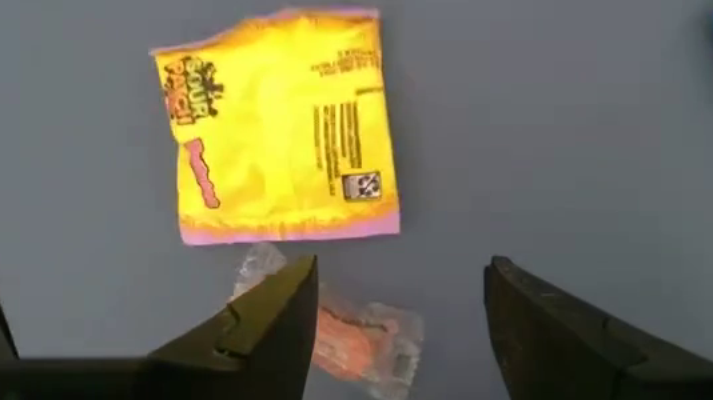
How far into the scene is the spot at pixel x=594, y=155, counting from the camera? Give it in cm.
13.7 cm
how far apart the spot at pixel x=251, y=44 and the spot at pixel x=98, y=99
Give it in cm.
6.9 cm
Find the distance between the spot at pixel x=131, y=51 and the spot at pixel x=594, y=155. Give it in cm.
16.5 cm
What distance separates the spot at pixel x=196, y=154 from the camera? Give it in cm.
14.6 cm
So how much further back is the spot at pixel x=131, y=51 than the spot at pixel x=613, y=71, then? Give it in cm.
2.6 cm
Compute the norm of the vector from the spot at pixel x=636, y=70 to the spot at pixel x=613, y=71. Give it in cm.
0.7 cm
